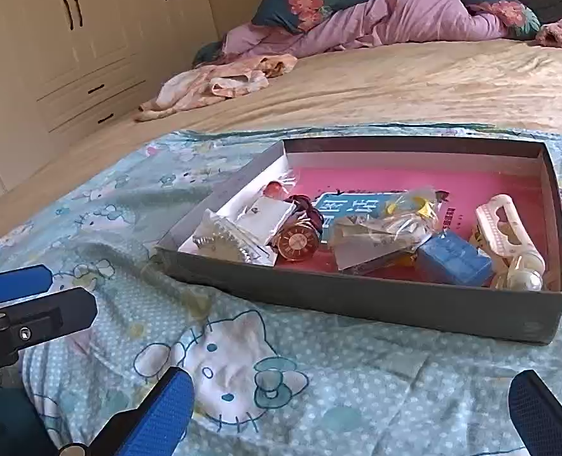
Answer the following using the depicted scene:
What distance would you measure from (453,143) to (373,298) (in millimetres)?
226

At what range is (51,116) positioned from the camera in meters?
1.917

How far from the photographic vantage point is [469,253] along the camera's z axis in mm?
222

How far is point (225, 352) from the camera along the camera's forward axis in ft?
0.827

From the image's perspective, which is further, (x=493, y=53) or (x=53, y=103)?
(x=53, y=103)

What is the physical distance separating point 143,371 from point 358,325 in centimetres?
15.8

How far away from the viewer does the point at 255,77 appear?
113.9 centimetres

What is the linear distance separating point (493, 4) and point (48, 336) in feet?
5.434

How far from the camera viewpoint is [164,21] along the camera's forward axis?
7.985ft

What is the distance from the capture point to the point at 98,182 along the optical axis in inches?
26.46

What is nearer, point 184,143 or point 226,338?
point 226,338

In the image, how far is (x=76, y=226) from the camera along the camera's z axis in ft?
1.726

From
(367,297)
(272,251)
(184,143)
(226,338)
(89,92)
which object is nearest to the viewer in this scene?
(367,297)

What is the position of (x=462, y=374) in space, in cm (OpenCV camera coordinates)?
(10.0, 8.2, 19.0)

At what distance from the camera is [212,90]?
1105 millimetres

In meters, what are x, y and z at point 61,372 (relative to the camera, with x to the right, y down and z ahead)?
(-0.197, 0.117, 0.286)

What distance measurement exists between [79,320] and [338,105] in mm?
635

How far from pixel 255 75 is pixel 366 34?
0.592 m

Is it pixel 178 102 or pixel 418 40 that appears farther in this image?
pixel 418 40

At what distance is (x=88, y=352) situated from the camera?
0.959 ft

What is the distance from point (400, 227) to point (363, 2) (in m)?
1.482

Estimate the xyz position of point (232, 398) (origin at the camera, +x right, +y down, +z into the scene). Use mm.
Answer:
(-33, 102, 221)

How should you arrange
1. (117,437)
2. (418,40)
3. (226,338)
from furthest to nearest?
(418,40), (226,338), (117,437)
